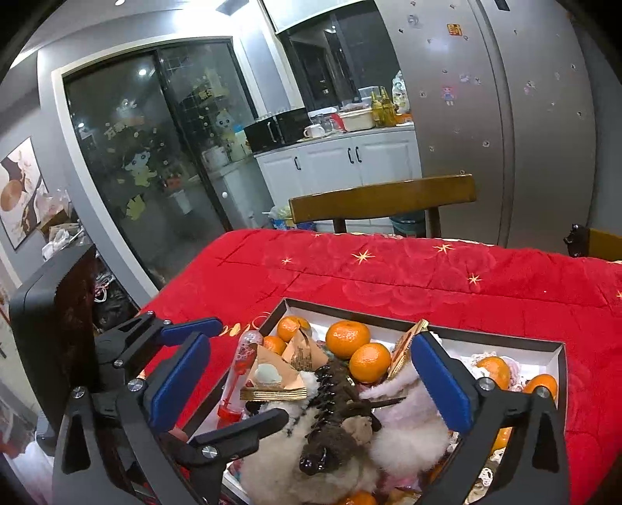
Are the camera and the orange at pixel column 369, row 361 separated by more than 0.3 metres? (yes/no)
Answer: No.
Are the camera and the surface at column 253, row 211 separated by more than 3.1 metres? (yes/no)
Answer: No.
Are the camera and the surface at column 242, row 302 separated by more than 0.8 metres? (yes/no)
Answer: No.
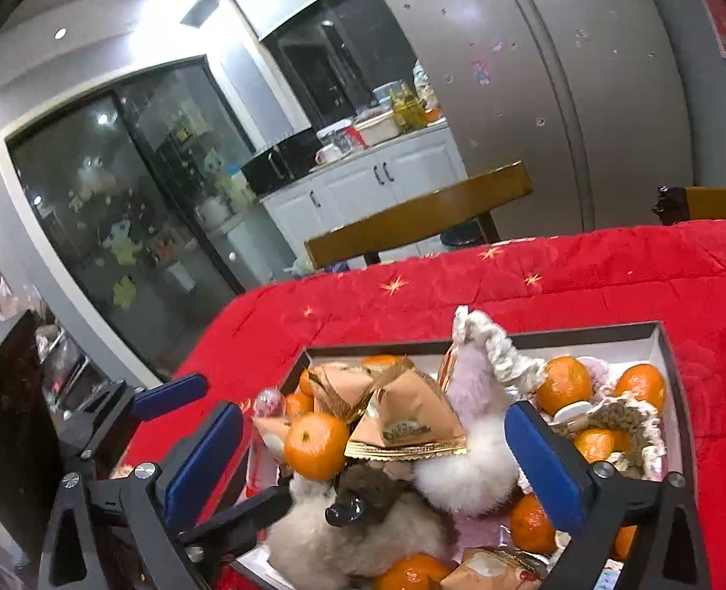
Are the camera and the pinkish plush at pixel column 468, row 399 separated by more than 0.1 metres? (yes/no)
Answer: Yes.
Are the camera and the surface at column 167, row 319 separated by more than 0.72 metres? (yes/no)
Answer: Yes.
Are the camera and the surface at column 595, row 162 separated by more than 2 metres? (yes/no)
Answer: No.
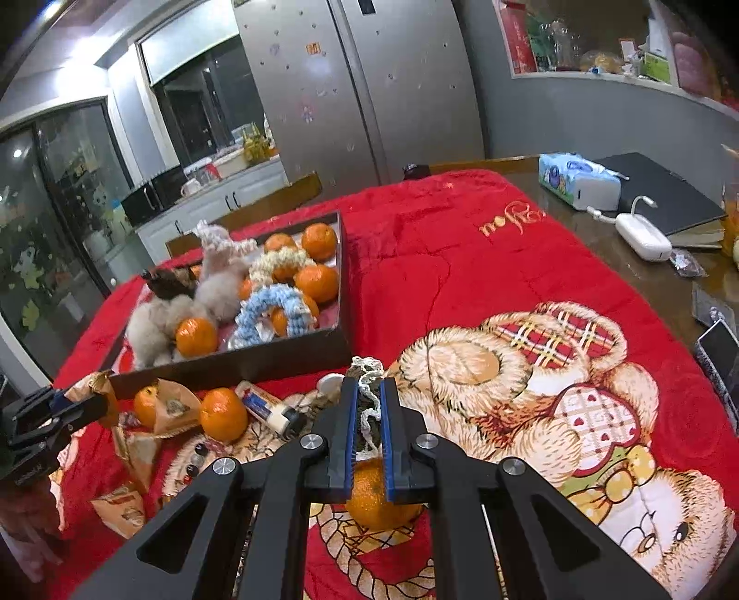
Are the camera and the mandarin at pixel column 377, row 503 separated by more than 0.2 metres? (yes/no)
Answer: No.
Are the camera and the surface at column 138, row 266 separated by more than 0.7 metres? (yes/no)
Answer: Yes.
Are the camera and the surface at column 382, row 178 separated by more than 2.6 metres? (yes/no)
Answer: No.
